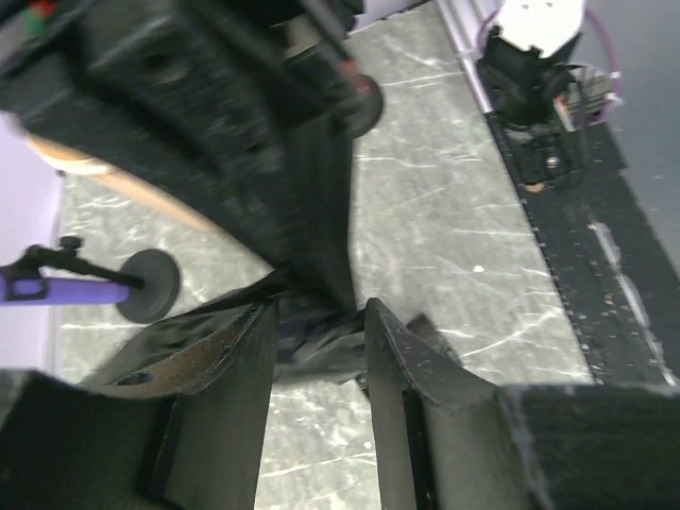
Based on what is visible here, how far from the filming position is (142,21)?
0.253ft

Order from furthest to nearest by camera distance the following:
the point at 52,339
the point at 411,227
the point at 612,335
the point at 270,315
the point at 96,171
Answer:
the point at 52,339 > the point at 411,227 > the point at 612,335 > the point at 96,171 > the point at 270,315

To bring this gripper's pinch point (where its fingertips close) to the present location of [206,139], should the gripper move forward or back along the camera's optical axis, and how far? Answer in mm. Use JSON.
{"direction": "back", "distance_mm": 44}

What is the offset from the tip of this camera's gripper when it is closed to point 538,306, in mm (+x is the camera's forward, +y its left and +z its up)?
(321, -233, -38)

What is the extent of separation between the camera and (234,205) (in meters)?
0.12

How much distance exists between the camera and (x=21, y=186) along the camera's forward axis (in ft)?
2.28

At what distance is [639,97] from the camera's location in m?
0.50

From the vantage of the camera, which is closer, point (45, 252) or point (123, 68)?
point (123, 68)

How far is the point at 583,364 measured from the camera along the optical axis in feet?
1.45

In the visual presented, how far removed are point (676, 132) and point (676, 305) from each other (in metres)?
0.20

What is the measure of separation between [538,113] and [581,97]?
69mm

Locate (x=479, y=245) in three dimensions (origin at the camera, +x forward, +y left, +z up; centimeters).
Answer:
(50.8, -17.2, 1.4)

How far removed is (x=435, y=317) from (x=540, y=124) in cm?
27.4

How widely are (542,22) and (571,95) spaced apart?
0.614ft

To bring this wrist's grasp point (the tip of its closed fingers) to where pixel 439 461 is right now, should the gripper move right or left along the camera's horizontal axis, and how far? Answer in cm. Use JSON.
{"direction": "right", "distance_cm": 1.9}

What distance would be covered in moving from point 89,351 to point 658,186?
79.3 centimetres

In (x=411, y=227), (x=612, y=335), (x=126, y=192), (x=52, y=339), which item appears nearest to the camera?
(x=612, y=335)

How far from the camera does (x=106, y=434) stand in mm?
46

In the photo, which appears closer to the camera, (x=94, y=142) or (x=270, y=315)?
(x=94, y=142)

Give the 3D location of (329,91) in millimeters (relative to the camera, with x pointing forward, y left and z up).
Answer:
(139, 3, 56)

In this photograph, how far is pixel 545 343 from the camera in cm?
45.7

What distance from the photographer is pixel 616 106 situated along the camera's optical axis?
504 mm

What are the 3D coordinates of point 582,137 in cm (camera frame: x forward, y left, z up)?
(50.2, -29.8, 14.6)

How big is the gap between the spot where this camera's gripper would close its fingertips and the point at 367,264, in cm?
39.5

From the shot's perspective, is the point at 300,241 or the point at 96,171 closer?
the point at 300,241

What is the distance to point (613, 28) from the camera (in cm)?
53.4

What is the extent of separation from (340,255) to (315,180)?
2.9cm
